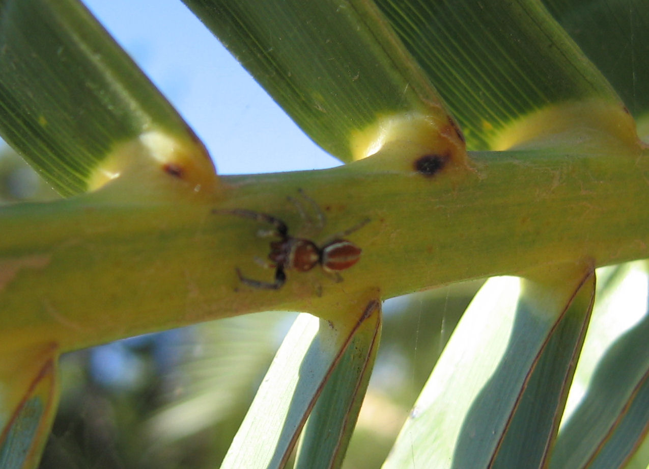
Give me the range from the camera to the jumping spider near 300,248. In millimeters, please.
68 millimeters.
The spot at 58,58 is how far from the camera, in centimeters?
6.0 centimeters.
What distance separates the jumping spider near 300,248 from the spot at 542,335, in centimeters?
2.1 centimeters.
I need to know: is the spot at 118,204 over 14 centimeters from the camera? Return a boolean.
False
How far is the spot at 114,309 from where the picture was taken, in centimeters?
5.9 centimeters.
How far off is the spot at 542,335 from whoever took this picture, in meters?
0.073 meters.
